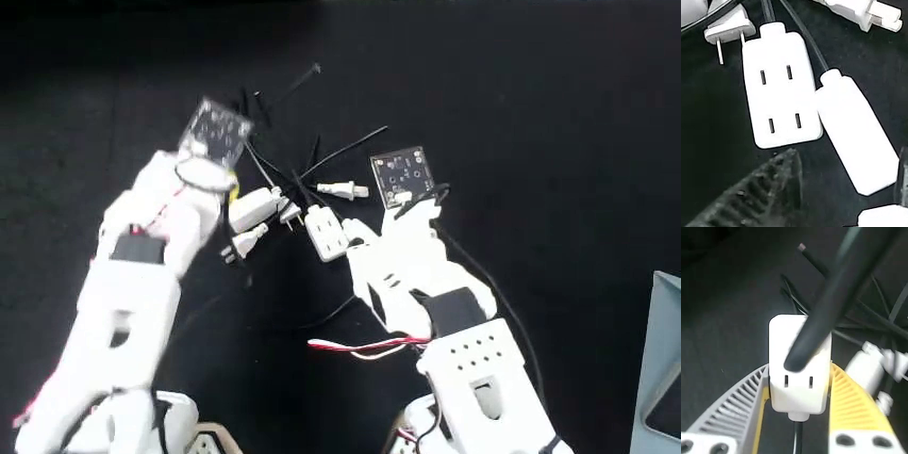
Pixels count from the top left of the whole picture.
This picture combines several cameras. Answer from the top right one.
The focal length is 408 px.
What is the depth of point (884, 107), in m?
0.193
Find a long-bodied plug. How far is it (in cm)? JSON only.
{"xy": [853, 2], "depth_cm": 18.6}
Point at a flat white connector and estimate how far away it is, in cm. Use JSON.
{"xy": [853, 130], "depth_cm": 16.5}
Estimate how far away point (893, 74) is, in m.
0.196
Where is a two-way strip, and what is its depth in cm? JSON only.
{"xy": [783, 88], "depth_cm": 17.6}
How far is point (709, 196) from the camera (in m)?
0.191
